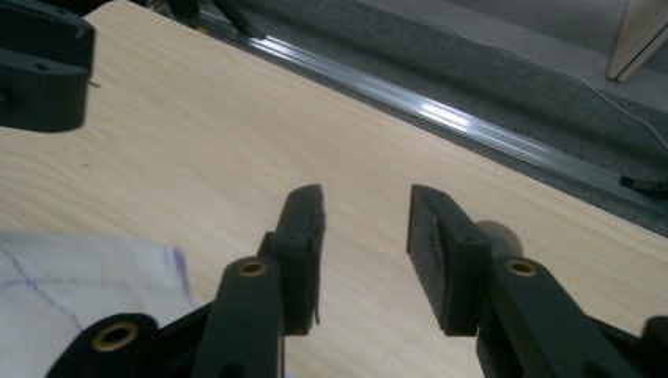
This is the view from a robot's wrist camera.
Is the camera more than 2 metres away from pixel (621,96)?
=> nope
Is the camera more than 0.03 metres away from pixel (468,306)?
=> yep
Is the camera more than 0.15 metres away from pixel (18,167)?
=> yep
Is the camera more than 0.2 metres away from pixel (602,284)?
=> yep
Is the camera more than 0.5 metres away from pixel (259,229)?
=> nope
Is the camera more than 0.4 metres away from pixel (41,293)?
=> nope
